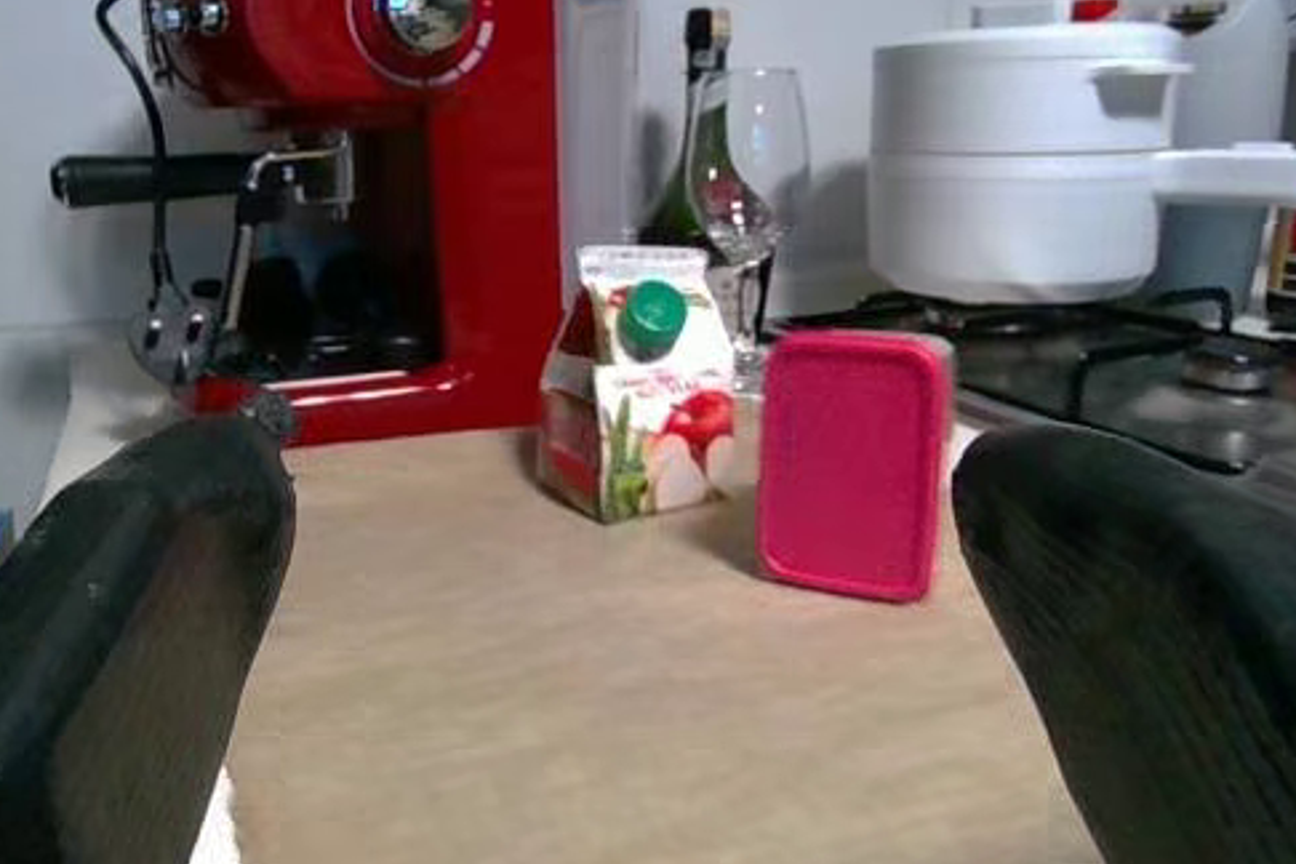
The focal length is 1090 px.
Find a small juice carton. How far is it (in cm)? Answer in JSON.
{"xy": [622, 382], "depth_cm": 47.2}
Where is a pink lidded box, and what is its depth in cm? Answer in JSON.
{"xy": [854, 462], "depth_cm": 38.4}
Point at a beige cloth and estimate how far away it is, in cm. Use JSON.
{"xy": [564, 702], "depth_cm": 32.8}
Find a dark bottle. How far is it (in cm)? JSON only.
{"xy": [697, 142], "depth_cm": 75.0}
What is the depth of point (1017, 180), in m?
0.674
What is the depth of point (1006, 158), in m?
0.674
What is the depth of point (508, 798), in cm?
28.3
